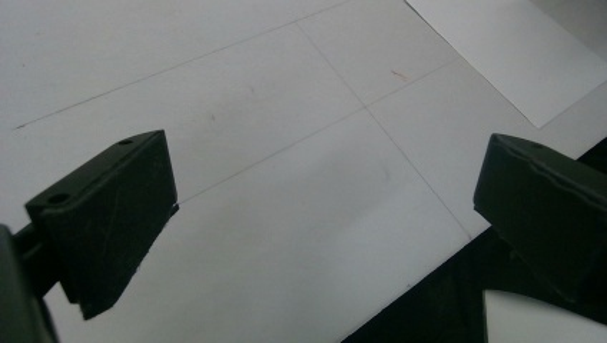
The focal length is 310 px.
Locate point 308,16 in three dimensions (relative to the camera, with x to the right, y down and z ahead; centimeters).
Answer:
(0.4, -12.3, 24.5)

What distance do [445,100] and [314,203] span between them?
0.127 metres

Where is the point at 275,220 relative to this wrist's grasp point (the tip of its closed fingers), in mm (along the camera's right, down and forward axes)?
(-21, 33, 70)

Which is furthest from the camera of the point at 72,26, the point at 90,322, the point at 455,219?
the point at 72,26

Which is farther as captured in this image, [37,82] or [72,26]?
[72,26]

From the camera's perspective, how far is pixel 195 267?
0.163 meters

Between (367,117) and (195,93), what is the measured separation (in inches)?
4.58

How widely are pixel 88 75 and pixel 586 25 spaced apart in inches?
15.89

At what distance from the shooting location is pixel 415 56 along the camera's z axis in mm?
239

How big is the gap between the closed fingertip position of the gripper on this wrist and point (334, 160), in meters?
0.090

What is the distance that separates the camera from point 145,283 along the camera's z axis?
157mm

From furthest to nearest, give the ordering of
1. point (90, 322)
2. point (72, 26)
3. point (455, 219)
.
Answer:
point (72, 26) > point (455, 219) > point (90, 322)

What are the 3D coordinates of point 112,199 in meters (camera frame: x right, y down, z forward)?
(-0.039, 0.006, 0.062)

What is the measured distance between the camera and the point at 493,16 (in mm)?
267

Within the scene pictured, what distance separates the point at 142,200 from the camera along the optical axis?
7.2 centimetres

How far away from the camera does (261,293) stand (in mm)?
161

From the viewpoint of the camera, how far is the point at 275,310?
15.8 centimetres

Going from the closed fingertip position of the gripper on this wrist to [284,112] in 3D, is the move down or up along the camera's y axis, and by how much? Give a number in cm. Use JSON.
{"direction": "up", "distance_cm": 3.5}

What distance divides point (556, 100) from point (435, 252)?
0.538 ft

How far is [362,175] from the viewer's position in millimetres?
195

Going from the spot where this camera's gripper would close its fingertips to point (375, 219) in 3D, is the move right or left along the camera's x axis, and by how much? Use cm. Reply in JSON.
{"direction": "right", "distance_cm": 3.8}

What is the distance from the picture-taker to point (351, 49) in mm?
235

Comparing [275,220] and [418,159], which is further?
[418,159]

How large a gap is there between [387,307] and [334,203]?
63mm

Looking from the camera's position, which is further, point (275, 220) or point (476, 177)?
point (476, 177)

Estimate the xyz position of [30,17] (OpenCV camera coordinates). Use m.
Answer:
(-0.191, -0.108, 0.217)

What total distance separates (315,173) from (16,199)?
0.543 feet
